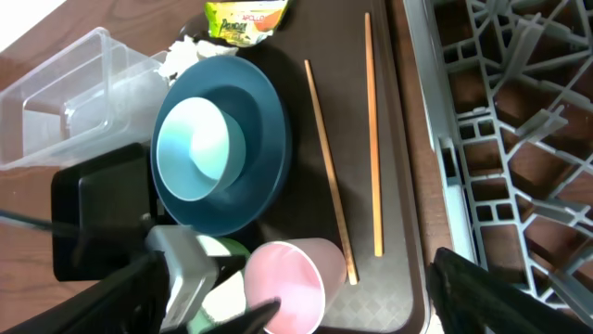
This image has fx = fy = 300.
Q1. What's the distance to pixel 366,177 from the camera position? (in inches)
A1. 11.7

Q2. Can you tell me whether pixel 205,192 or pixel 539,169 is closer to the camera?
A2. pixel 539,169

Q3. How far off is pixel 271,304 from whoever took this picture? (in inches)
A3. 9.1

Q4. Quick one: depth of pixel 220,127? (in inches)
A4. 14.8

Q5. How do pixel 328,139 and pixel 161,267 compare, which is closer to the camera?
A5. pixel 161,267

